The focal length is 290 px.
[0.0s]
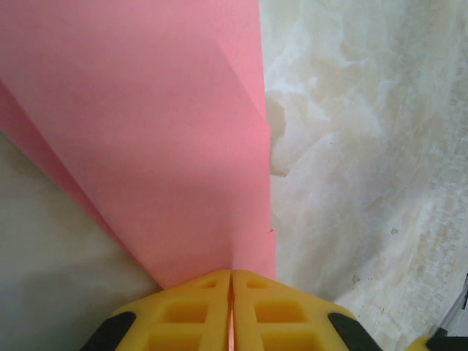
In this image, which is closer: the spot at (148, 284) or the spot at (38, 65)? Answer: The spot at (38, 65)
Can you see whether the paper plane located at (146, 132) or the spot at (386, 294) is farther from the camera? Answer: The spot at (386, 294)
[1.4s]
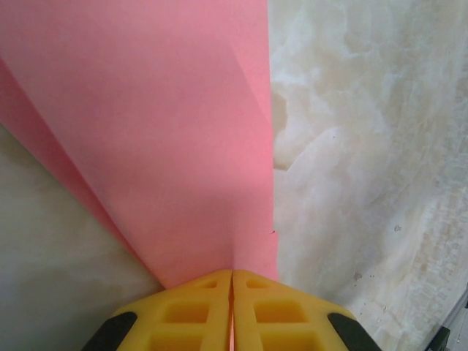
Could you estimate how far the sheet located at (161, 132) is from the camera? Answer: Roughly 0.068 meters
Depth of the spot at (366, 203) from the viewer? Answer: Roughly 0.152 meters
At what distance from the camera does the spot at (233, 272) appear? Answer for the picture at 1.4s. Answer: Roughly 0.087 meters
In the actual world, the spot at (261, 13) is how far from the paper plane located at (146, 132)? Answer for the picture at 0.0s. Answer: Roughly 0.048 meters
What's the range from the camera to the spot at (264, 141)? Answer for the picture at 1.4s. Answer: Roughly 0.091 meters
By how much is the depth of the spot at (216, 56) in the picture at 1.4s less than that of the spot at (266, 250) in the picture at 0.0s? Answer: 0.032 meters
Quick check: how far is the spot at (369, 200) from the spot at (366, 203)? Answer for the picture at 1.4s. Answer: Roughly 0.003 meters
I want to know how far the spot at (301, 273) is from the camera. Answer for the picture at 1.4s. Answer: Roughly 0.125 meters
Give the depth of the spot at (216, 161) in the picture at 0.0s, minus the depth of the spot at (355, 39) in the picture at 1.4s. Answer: -0.031 meters
